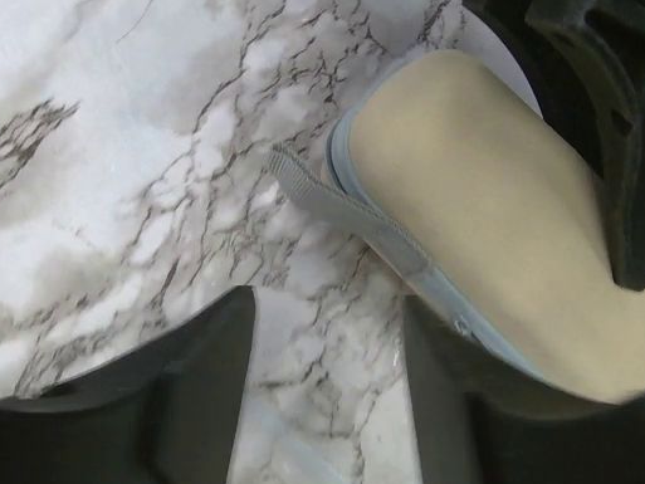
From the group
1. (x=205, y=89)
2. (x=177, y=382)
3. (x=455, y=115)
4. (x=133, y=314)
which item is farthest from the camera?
(x=205, y=89)

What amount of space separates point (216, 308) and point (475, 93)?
11.8cm

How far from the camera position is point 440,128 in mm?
167

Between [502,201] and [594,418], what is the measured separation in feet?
0.454

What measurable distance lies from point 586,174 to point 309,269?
115 mm

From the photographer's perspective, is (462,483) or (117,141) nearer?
(462,483)

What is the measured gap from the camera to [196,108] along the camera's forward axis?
21.2cm

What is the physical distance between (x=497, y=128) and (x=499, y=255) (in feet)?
0.150

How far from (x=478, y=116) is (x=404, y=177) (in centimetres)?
3.7

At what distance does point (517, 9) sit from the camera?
161 millimetres

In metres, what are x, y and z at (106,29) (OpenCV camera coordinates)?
(-0.090, -0.089, 0.209)

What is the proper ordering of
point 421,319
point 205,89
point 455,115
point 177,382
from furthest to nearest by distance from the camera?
point 205,89, point 455,115, point 421,319, point 177,382

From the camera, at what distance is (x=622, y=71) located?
0.126m

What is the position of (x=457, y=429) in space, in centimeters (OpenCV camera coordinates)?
(2.1, 2.9, 7.4)

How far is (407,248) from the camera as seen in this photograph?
0.566ft

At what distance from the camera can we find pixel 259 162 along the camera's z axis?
0.214 metres

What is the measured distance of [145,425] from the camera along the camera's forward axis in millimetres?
69

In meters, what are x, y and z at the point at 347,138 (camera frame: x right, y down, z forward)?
(0.009, -0.035, 0.168)

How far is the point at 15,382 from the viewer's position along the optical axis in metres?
0.177

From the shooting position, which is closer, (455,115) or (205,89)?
(455,115)

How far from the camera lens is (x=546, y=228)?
0.172m

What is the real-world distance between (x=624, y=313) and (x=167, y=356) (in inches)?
6.54

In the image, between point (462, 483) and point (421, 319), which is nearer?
point (462, 483)
